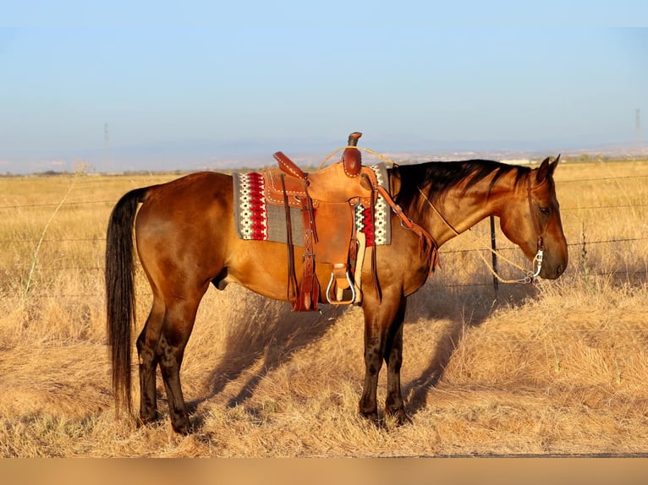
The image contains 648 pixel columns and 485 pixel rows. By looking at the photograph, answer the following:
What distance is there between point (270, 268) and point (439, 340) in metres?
2.35

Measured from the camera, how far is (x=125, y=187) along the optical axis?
26484 mm

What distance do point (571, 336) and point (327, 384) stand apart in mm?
2231

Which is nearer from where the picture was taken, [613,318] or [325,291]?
[325,291]

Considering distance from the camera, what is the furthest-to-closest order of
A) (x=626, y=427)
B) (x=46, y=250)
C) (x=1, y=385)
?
(x=46, y=250) > (x=1, y=385) > (x=626, y=427)

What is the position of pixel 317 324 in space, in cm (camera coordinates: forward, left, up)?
(679, 6, -81)

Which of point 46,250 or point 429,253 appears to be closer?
point 429,253

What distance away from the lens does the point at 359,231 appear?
4.67 meters

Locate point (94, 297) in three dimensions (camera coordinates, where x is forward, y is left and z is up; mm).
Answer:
(7309, 2415, -583)

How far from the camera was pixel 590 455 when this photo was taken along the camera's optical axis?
4125mm

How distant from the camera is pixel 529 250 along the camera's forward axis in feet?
15.5

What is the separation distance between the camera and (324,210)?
186 inches

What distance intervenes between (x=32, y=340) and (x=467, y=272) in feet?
16.5

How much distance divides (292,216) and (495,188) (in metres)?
1.41

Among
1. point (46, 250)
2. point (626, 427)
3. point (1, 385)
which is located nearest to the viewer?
point (626, 427)

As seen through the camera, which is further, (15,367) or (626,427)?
(15,367)

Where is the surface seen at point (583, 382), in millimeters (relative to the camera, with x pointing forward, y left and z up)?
(5625, -2099, -1133)

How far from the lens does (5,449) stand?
13.6 feet

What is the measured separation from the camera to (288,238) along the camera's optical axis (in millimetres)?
4652

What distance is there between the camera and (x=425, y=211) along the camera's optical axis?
4902mm

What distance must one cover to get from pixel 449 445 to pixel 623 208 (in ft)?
31.7

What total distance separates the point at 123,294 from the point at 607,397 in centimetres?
369

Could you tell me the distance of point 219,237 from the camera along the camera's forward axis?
4617mm
